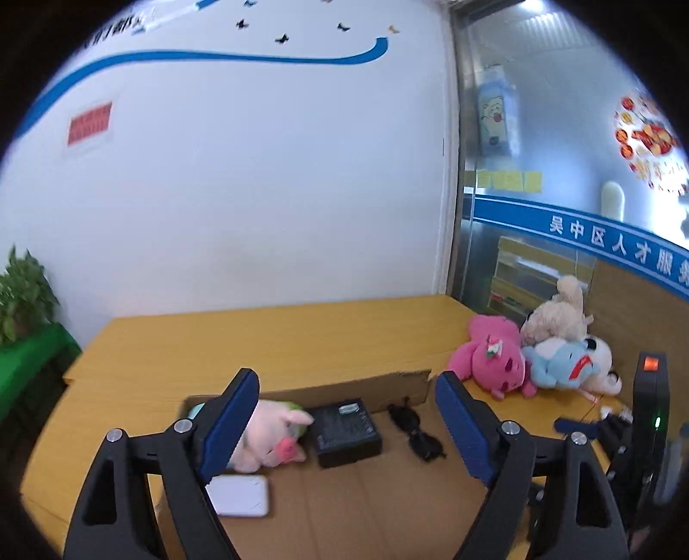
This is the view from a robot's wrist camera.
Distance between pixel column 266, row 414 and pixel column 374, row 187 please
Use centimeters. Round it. About 78 centimeters, straight-line.
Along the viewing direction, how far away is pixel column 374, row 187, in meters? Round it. 0.85 meters, roughly.
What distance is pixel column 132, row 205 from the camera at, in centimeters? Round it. About 61 centimeters from the camera.
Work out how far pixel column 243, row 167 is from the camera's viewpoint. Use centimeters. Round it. Estimated at 70 centimeters.
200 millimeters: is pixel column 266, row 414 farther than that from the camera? yes
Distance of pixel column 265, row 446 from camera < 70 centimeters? yes
